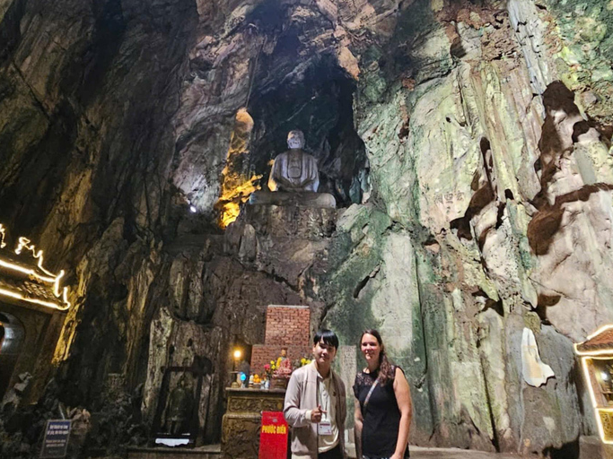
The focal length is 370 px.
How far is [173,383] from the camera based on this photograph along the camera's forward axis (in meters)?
7.72

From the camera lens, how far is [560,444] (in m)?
4.87

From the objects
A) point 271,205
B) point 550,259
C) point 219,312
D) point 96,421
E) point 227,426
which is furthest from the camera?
point 271,205

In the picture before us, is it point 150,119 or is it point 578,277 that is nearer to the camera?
point 578,277

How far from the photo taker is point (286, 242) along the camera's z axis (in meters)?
9.44

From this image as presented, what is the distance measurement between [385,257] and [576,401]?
4.25 m

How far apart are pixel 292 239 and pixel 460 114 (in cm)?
488

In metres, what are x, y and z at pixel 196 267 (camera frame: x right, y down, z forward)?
(-2.68, 0.93, 9.03)

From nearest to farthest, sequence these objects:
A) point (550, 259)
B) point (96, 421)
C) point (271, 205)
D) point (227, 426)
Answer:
point (227, 426) → point (550, 259) → point (96, 421) → point (271, 205)

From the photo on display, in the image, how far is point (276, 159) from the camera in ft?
39.4

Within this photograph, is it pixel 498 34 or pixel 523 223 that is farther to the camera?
pixel 498 34

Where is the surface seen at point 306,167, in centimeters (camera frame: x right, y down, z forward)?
(1, -195, 1151)

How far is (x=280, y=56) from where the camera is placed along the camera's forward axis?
548 inches

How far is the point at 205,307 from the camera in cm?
866

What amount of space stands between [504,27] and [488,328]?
6001 mm

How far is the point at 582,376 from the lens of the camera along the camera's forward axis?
15.9 feet

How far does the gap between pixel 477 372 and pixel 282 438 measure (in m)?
4.02

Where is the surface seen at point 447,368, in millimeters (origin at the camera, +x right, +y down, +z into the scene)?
(2666, 2621, 6848)

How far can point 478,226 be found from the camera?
6970mm

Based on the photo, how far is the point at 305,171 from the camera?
450 inches

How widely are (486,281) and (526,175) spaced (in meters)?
2.04

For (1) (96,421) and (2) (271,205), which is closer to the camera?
(1) (96,421)

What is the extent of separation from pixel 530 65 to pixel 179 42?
8561mm
